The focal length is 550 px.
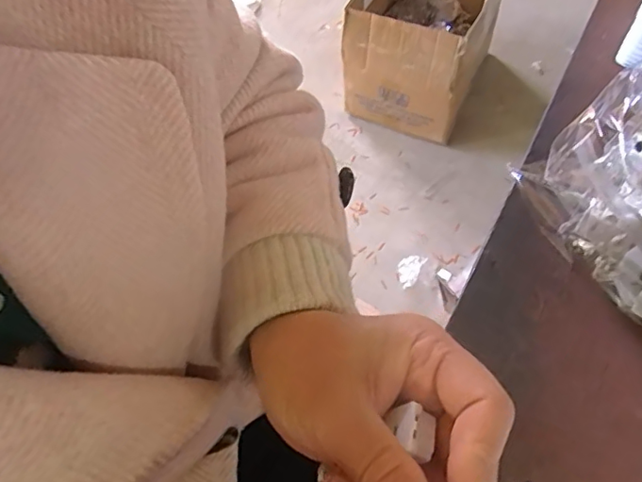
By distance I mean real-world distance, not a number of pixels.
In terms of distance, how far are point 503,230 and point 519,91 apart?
1.168 m

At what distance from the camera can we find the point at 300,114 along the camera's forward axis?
349 millimetres

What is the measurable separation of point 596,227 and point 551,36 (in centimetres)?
133.6

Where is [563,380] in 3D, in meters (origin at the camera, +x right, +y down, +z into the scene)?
(0.151, 0.086, 0.338)

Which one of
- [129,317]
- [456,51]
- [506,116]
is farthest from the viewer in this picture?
[506,116]

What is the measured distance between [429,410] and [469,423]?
0.024 meters

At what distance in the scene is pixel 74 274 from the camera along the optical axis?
0.213 m

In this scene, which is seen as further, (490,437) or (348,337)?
(348,337)

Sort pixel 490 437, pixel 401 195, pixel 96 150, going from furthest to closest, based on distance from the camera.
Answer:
pixel 401 195 > pixel 96 150 > pixel 490 437

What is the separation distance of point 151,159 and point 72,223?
43 mm

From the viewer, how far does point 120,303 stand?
0.766 ft

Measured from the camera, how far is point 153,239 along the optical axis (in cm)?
23.9

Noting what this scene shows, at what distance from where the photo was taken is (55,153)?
199 millimetres

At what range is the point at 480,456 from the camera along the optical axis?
18.9 centimetres

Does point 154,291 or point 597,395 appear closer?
point 154,291

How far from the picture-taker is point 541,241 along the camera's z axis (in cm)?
37.6

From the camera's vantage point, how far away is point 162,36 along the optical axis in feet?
0.739

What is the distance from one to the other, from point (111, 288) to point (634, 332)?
30.6 cm

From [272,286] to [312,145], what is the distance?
108mm

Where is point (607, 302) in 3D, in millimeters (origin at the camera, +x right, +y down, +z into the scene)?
(187, 40, 349)

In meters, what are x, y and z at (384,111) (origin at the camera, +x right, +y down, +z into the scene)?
(0.152, -0.309, 1.285)

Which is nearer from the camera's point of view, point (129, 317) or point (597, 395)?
point (129, 317)

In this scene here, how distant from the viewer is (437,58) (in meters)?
1.109
